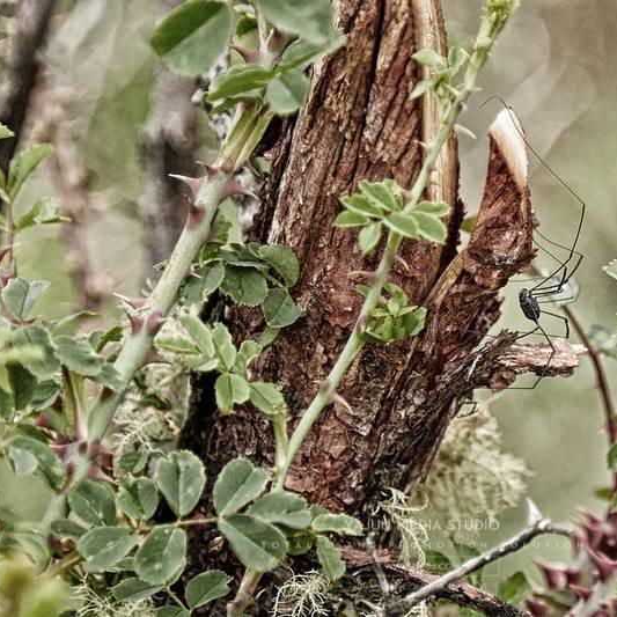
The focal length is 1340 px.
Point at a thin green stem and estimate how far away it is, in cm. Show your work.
Location: (386, 258)
Opposite edges: (274, 491), (490, 22)
Size in pixels = sqrt((490 - 274)^2 + (491 - 22)^2) = 516 px
Real size ≈ 10.5 cm
Distance = focal length * real size / size in pixels = 1340 * 10.5 / 516 = 27.3 cm
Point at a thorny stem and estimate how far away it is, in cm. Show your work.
Location: (158, 306)
Opposite edges: (50, 521), (265, 111)
Size in pixels = sqrt((265 - 50)^2 + (521 - 111)^2) = 463 px
Real size ≈ 9.5 cm
Distance = focal length * real size / size in pixels = 1340 * 9.5 / 463 = 27.5 cm
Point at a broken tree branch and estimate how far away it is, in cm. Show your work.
Location: (474, 566)
Opposite edges: (383, 615), (552, 524)
Size in pixels = sqrt((552 - 383)^2 + (615 - 524)^2) = 192 px
Real size ≈ 4.0 cm
Distance = focal length * real size / size in pixels = 1340 * 4.0 / 192 = 27.9 cm
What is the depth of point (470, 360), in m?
0.290
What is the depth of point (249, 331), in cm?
29.6
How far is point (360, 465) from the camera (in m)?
0.296
